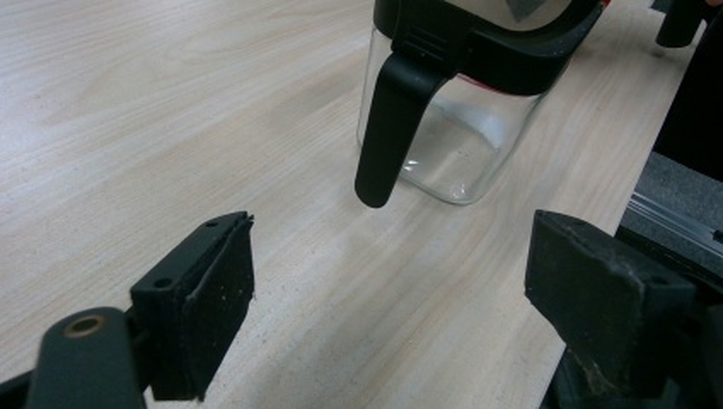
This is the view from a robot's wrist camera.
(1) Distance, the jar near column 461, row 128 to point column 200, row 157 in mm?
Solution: From the jar near column 461, row 128 to point column 200, row 157 it is 121 millimetres.
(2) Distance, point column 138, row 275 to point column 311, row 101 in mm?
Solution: From point column 138, row 275 to point column 311, row 101 it is 127 millimetres.
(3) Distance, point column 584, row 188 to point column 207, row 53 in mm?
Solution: From point column 584, row 188 to point column 207, row 53 it is 235 millimetres.
